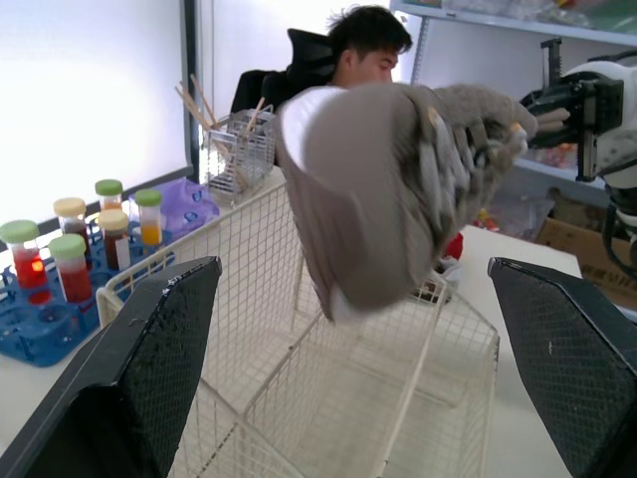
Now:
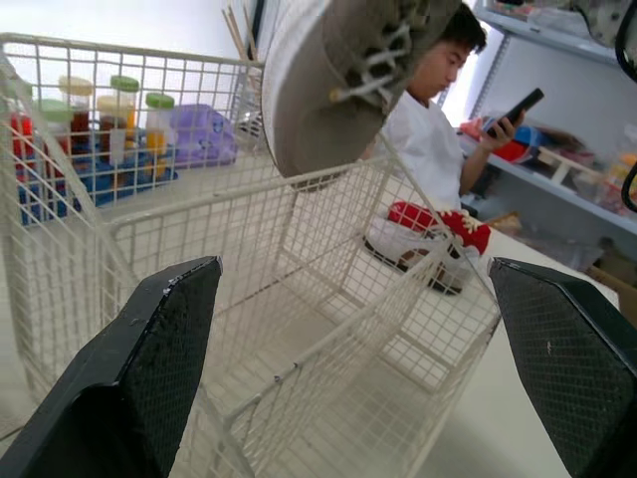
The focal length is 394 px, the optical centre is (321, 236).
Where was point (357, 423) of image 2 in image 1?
[408, 453]
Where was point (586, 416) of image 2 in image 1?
on the gripper
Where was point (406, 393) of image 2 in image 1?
[437, 412]
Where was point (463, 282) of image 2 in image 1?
[453, 291]
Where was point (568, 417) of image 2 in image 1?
on the gripper
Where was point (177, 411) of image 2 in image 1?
on the gripper
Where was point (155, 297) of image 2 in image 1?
on the gripper
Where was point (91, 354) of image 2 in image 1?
on the gripper
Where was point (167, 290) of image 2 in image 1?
on the gripper
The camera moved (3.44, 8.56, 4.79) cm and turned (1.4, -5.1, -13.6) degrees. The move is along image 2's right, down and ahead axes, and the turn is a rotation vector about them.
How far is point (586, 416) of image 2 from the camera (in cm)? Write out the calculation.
In image 1: it moves with the camera, so can't triangulate
Depth ≈ 6.5 cm
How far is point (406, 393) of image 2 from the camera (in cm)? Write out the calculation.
In image 1: (437, 412)
Lens distortion: small
Without the rotation = (437, 412) rotated by (-1.4, 5.1, 13.6) degrees = (429, 456)
Disparity in y = 456 - 393 = 63 px
Pixels from centre = 456 - 236 = 220 px
Depth = (focal length × move down - pixels from centre × move ahead) / disparity = (394 × 8.56 - 220 × 4.79) / 63 = (3372.64 - 1053.8) / 63 = 2318.84 / 63 = 36.8 cm
